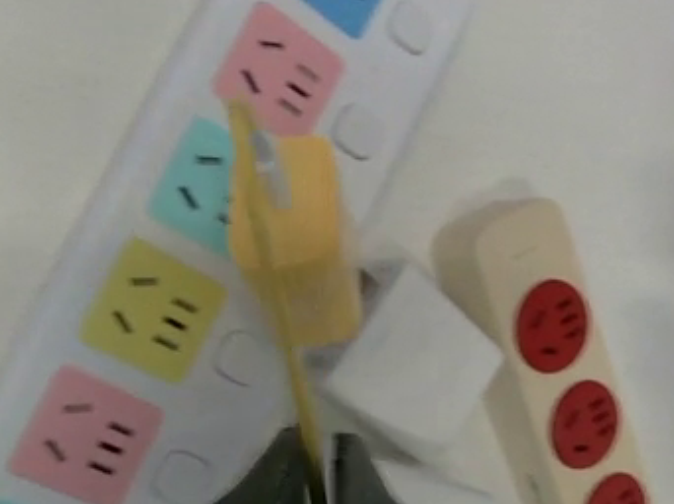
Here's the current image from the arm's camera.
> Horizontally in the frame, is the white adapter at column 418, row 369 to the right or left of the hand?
right
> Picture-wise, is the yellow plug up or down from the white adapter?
up
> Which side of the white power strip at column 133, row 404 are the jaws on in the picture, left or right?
right
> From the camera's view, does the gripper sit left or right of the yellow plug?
right
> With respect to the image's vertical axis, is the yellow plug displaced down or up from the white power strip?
up
